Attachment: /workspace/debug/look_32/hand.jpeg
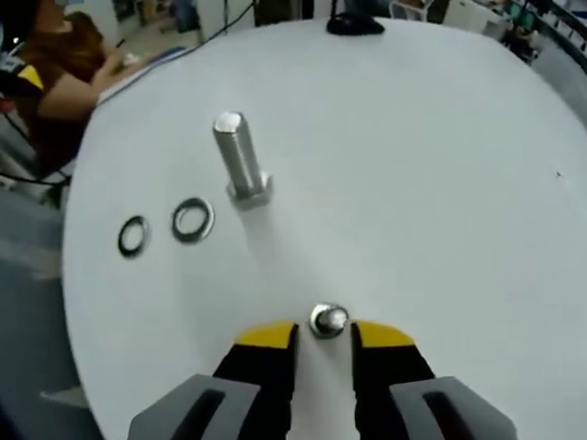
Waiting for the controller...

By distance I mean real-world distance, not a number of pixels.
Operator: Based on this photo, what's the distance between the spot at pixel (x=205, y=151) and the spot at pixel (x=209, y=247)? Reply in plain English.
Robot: ~4 inches
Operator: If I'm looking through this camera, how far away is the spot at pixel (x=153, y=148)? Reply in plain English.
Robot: The depth is 8 inches.
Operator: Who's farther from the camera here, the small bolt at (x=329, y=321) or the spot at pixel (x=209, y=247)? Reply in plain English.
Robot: The spot at pixel (x=209, y=247), it's more distant.
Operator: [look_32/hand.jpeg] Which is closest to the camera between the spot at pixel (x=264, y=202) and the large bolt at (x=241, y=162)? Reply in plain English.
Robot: That would be the large bolt at (x=241, y=162).
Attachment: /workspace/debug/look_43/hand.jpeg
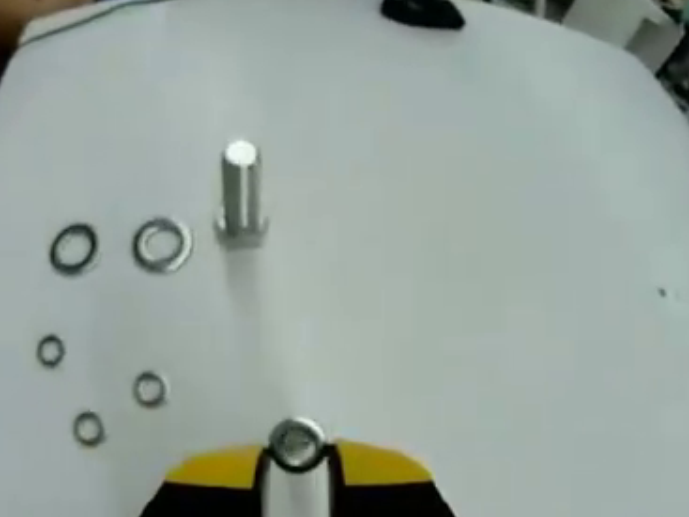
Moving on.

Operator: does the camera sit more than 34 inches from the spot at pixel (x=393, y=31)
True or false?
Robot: False
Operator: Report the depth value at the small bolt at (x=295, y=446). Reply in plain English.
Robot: I'd estimate 5 inches.
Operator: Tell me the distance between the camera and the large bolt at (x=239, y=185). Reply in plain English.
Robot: Close to 7 inches.
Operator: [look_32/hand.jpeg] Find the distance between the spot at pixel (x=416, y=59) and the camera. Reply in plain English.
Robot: It's roughly 11 inches from the lens.
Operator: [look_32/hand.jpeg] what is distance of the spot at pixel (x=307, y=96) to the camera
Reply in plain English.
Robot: Looks like 9 inches.
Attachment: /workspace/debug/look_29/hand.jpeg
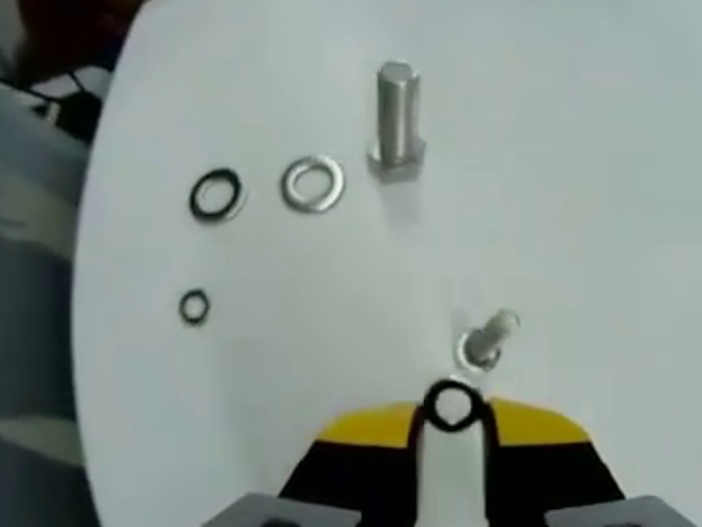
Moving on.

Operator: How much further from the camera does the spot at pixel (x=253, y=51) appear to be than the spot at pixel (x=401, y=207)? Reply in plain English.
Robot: The spot at pixel (x=253, y=51) sits 3 inches further back.
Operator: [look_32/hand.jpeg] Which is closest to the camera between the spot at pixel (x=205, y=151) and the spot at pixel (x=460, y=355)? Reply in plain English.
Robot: It's the spot at pixel (x=460, y=355).
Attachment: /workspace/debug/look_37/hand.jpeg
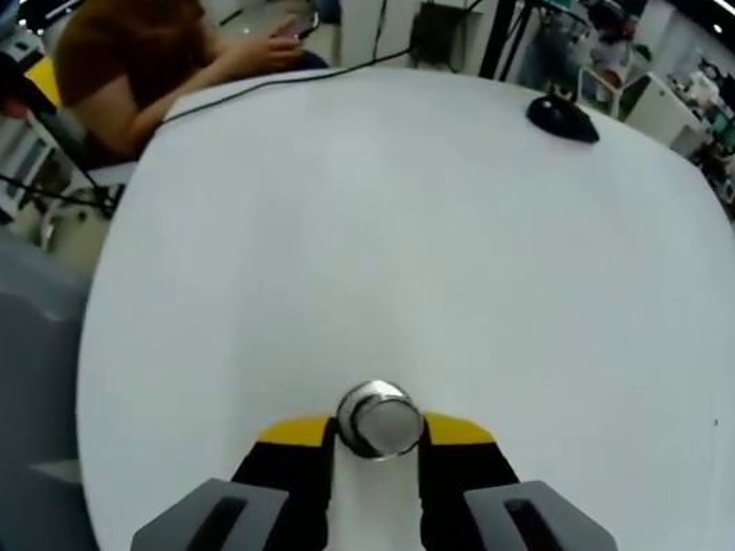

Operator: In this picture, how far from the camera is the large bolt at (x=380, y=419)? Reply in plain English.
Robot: It's 3 inches away.
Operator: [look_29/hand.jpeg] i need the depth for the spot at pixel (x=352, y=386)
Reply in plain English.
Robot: The spot at pixel (x=352, y=386) sits about 7 inches away.
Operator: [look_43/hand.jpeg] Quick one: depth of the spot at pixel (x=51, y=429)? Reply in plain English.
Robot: The depth is 6 inches.
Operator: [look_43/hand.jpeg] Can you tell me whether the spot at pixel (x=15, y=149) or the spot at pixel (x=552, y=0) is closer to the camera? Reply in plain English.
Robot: That's the spot at pixel (x=15, y=149).
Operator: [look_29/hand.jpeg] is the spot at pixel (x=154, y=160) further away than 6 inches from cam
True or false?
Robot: True
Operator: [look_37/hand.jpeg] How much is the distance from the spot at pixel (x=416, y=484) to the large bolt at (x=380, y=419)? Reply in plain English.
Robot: About 3 inches apart.
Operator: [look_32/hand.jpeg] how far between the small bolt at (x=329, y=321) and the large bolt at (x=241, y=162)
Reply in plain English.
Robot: Around 4 inches, point to point.
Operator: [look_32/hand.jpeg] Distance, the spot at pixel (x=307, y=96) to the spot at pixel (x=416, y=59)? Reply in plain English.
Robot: Just about 9 inches.
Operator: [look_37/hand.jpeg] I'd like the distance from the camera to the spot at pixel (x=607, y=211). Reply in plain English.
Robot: Estimated at 8 inches.
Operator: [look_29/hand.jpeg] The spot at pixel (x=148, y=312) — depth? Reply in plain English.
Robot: The depth is 8 inches.
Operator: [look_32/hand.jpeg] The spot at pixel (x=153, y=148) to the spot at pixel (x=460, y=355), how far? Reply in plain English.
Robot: Roughly 12 inches in a straight line.
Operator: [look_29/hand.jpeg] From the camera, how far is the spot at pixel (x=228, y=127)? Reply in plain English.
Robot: The depth is 10 inches.
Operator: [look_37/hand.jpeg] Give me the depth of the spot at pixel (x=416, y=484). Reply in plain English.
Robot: That's 5 inches.
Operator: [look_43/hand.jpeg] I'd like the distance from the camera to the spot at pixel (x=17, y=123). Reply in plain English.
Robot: I'd say 9 inches.
